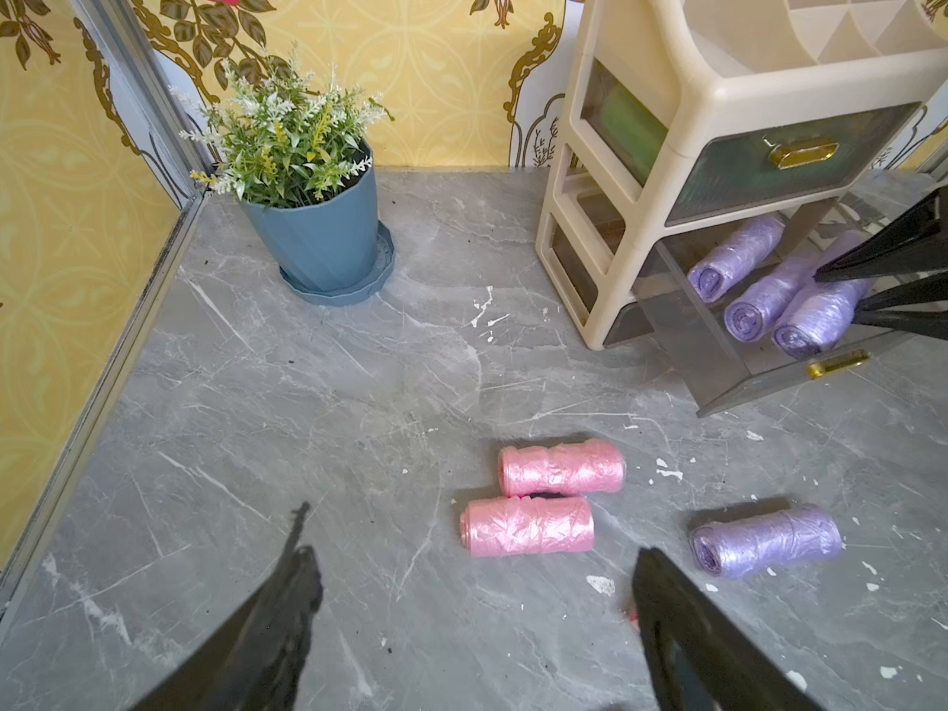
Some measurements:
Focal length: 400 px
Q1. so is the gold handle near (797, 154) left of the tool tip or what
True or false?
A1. False

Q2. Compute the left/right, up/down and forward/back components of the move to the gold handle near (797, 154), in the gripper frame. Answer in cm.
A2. Right by 22 cm, then up by 7 cm, then forward by 23 cm

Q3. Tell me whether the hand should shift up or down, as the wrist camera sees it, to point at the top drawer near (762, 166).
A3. Up

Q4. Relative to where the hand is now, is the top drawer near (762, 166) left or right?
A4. Right

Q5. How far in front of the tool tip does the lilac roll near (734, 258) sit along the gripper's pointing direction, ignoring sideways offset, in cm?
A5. 26 cm

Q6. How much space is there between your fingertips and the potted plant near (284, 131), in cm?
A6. 34 cm

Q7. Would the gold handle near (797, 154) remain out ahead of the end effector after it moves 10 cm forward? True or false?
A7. True

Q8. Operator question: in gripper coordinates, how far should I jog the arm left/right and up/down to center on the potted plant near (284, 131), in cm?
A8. Left by 15 cm, then up by 9 cm

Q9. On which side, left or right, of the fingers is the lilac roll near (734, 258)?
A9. Right

